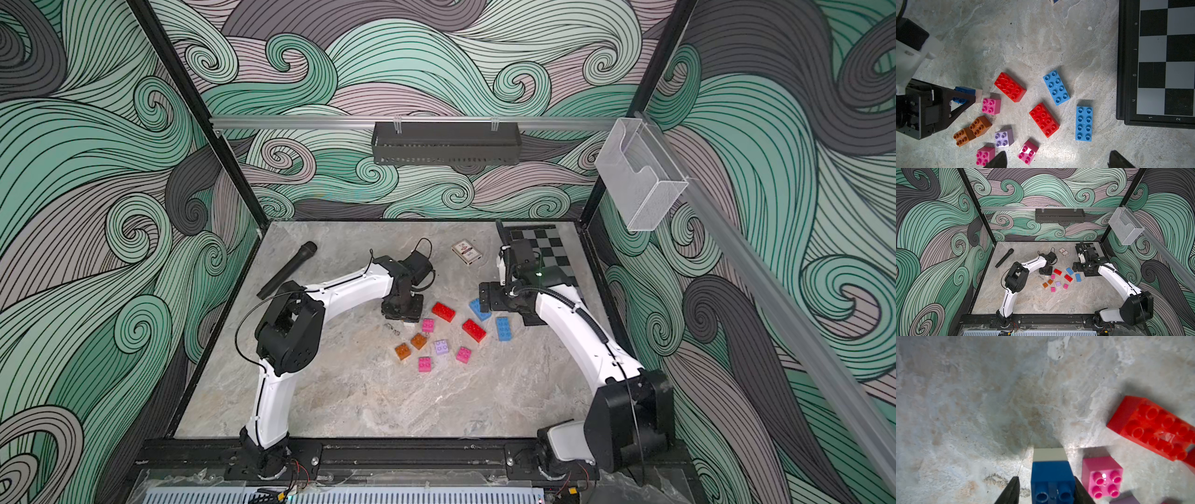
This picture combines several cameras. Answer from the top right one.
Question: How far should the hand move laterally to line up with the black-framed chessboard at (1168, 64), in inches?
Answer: 6.9 to the right

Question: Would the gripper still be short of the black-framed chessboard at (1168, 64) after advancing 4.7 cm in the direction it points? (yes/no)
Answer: Yes.

